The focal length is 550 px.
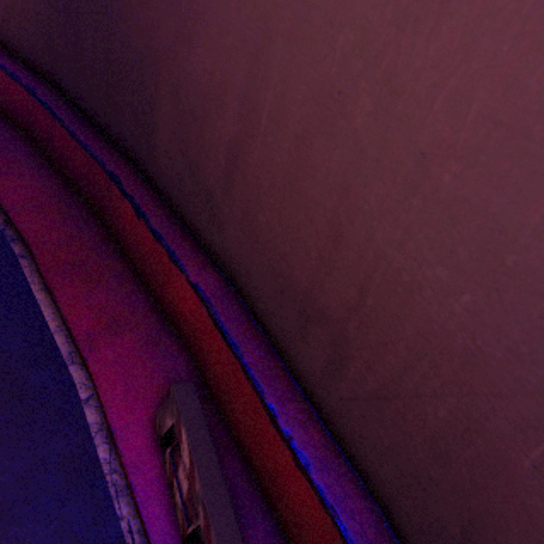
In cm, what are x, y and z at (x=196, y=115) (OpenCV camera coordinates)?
(-118, -230, 829)

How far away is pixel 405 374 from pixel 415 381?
0.14 meters

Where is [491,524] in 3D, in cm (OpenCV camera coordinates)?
(178, 211, 468)

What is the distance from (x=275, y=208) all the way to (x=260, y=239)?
59 cm

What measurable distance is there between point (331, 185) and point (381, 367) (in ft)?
6.50

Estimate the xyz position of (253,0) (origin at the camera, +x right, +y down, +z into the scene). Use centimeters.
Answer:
(-28, -315, 676)

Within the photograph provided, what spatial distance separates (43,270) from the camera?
9.49 metres

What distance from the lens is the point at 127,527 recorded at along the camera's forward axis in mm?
6406

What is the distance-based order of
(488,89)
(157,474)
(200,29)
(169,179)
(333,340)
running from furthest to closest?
(169,179)
(200,29)
(157,474)
(333,340)
(488,89)

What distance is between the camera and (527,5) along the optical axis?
4.10m

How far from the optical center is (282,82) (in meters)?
6.61

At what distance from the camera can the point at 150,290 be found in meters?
9.63

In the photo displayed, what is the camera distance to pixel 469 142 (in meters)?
4.58

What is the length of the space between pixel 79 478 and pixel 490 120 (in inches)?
239

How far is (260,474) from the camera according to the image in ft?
23.4

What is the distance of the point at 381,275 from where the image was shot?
5.58m

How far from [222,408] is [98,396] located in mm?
1870

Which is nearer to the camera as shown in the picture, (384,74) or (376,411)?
(384,74)

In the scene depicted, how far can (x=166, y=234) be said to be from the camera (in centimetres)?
903

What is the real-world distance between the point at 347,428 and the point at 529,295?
281 centimetres

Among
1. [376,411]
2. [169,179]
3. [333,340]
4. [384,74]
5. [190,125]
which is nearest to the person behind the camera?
[384,74]

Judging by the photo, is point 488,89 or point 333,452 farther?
point 333,452

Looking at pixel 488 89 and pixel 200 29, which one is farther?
pixel 200 29
